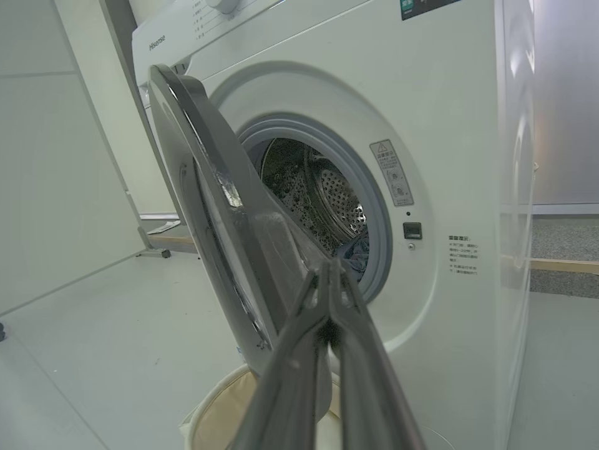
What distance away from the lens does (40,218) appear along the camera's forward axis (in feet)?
5.877

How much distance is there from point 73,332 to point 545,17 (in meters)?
2.241

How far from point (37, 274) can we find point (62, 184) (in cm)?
52.1

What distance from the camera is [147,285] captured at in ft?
6.137

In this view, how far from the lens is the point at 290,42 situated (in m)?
0.368

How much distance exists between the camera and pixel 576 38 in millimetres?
820

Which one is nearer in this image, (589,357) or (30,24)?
(589,357)

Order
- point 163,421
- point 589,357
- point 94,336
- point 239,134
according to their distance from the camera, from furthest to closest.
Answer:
point 94,336 → point 163,421 → point 589,357 → point 239,134

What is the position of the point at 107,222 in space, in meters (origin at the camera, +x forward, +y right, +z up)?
(2.041, -1.212, 0.014)

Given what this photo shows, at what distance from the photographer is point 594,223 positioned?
0.935 meters

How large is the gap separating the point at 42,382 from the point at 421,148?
152.9 cm

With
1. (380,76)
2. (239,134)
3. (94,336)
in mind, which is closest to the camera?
(380,76)

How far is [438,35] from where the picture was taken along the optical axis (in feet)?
0.884

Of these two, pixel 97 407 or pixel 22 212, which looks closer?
pixel 97 407

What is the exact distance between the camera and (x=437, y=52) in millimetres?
276

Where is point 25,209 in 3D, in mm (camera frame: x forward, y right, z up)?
(1731, -1460, 85)

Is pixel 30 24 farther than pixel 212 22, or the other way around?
pixel 30 24

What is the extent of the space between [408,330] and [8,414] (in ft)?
4.428

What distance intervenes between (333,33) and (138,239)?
7.537ft

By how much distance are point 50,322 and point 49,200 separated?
0.664 meters

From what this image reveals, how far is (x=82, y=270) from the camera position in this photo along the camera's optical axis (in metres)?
2.009

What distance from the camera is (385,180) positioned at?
38.1 centimetres

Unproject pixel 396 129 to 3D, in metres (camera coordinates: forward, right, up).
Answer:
(0.329, 0.106, 0.106)
